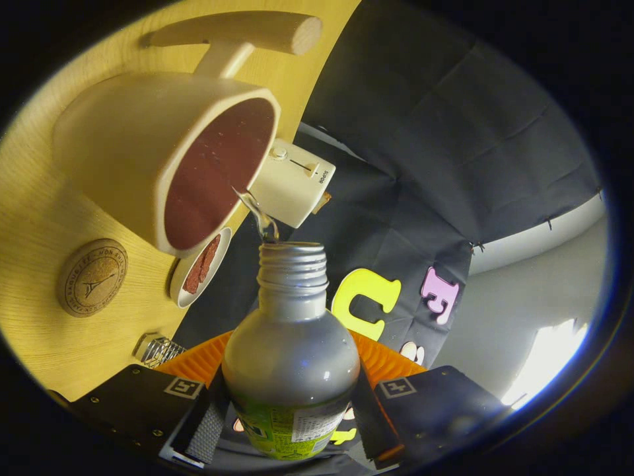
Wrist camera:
I need the actual distance from the spot at [238, 300] to the bottle seen at [290, 370], not the on-screen one.
A. 62.6 cm
B. 30.0 cm
A
Could you estimate how far the bottle seen at [290, 370] is from the camera?
A. 21.9 cm
B. 6.8 cm
C. 39.2 cm
D. 12.2 cm
B
How far is the spot at [422, 163] from where the picture was taken?
A. 53.6 cm
B. 84.1 cm
B
Estimate, in the real 3D scene, the distance from the spot at [457, 287] to the cup seen at [138, 152].
A. 262.6 cm
B. 80.4 cm
C. 145.3 cm
C
If you measured straight from the spot at [433, 151] to the spot at [380, 161] with a ruler, what would you get?
A. 26.3 cm
B. 51.3 cm
A
Going by depth from the camera, is the spot at [433, 151] the nearer one relative to the cup seen at [138, 152]?
A. Yes
B. No
B
How far off is the spot at [105, 228] from whoever took this picture?
A. 10.2 cm
B. 20.4 cm
C. 14.4 cm
A
